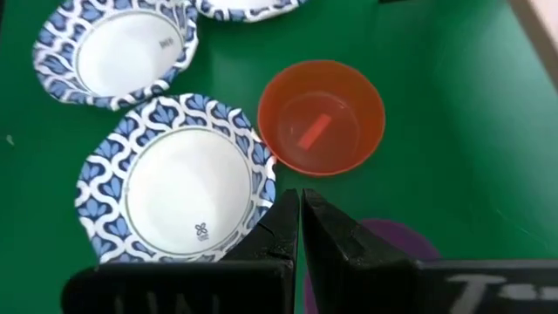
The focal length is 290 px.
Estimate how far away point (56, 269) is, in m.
0.293
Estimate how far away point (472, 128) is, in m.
0.313
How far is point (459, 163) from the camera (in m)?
0.302
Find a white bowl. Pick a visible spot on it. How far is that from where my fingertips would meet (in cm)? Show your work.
Where the fingertips would meet: pixel (306, 206), depth: about 10.9 cm
White bowl: pixel (115, 46), depth: about 37.4 cm
Ahead = object depth - fingertip depth = 37.4 - 10.9 = 26.5 cm
Right of the fingertips: about -22.7 cm
Down from the fingertips: about -16.5 cm
Distance = sqrt(ahead^2 + right^2 + down^2) = sqrt(26.5^2 + (-22.7)^2 + (-16.5)^2) = 38.6 cm
